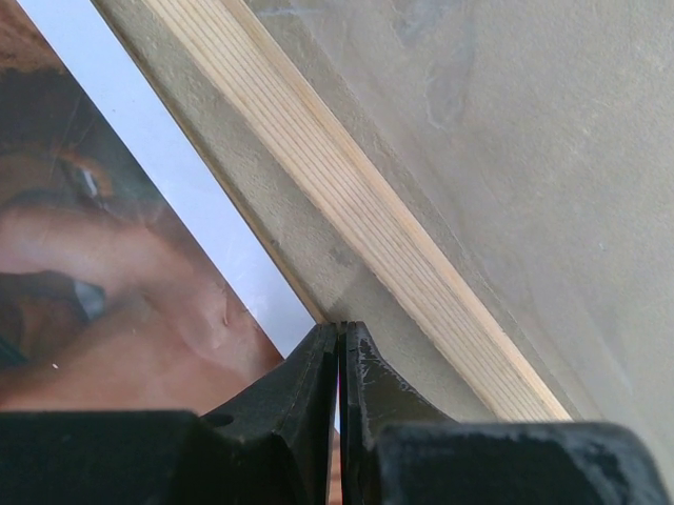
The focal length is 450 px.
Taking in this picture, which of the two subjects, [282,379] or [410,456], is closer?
[410,456]

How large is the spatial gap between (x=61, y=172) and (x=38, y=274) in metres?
0.03

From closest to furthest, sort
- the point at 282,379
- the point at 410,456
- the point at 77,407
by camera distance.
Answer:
the point at 410,456 < the point at 282,379 < the point at 77,407

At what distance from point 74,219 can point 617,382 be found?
19.8cm

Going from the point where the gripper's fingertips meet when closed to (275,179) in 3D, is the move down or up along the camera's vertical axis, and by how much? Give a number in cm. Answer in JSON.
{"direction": "up", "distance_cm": 4.9}

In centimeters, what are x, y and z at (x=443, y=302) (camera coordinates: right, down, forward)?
(3.6, 1.7, 15.1)

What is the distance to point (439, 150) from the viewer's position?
142mm

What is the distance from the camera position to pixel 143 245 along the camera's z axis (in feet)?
0.47

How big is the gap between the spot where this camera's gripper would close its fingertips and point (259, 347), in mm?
28

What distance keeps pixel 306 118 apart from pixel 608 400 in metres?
0.15

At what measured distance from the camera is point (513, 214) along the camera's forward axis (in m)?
0.15

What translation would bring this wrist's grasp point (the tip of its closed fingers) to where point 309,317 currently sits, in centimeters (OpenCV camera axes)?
(-1.1, -0.5, 0.3)

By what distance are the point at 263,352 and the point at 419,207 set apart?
0.233 ft

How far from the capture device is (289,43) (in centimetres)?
13.3

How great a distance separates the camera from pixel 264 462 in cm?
4.7

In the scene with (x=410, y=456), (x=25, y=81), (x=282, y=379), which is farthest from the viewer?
(x=25, y=81)

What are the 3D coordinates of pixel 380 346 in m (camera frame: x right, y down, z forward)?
(0.015, 0.033, 0.156)

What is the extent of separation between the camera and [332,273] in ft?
0.49

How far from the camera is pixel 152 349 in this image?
0.502 ft

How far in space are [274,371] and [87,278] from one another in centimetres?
8.1

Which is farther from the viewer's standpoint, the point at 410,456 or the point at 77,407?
the point at 77,407

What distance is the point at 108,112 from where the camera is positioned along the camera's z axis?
0.13 metres

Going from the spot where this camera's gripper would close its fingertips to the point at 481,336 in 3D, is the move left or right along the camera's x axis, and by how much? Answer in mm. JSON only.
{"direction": "right", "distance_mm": 49}

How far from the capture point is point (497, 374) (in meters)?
0.16

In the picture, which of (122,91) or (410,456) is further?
(122,91)

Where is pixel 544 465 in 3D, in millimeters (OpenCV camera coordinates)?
(14, 15, 30)

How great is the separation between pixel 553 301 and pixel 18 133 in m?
0.18
